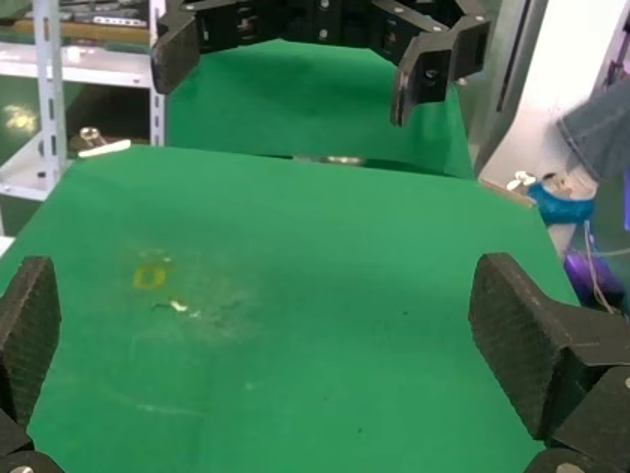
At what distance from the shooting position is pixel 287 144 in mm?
1405

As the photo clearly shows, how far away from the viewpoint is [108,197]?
748 mm

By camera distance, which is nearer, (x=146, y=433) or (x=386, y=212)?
(x=146, y=433)

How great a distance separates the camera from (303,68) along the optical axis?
132.3 centimetres

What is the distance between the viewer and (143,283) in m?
0.629

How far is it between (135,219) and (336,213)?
237 millimetres

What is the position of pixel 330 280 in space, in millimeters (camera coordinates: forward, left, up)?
(682, -14, -45)

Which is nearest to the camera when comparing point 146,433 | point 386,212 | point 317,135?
point 146,433

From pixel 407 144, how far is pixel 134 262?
34.61 inches

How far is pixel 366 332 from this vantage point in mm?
623

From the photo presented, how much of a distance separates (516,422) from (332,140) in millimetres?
927

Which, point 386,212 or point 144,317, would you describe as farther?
point 386,212

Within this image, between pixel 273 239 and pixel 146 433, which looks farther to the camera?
pixel 273 239

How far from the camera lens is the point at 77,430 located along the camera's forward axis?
0.475m

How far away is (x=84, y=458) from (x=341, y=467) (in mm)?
188

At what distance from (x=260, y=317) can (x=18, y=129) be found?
87.87 inches

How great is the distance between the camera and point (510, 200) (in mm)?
875

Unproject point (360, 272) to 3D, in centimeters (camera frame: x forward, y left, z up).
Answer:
(70.0, -4.5, -3.8)

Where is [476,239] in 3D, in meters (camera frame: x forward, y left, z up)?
(0.785, -0.182, -0.003)

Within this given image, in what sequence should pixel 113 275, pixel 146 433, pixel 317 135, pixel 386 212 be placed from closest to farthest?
pixel 146 433 < pixel 113 275 < pixel 386 212 < pixel 317 135

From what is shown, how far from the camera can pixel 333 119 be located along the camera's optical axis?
1380 mm

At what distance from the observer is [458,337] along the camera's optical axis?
636mm

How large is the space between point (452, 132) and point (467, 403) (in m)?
0.847
